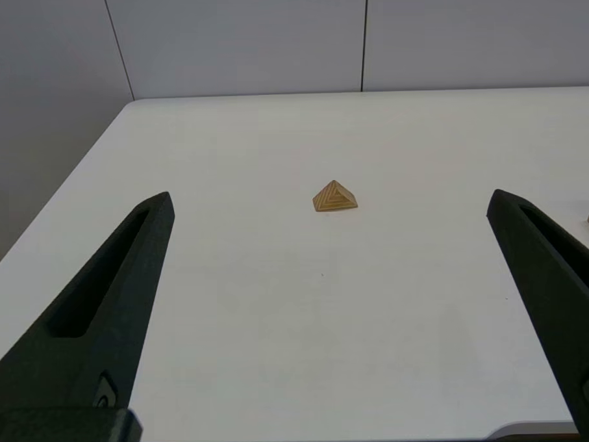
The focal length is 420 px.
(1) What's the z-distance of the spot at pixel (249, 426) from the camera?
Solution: About 0.286 m.
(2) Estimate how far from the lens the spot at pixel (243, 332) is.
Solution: 0.346 m or so.
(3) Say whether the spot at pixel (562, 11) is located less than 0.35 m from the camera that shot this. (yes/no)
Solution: No
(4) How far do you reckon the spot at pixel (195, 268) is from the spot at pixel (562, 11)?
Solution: I get 0.668 m.
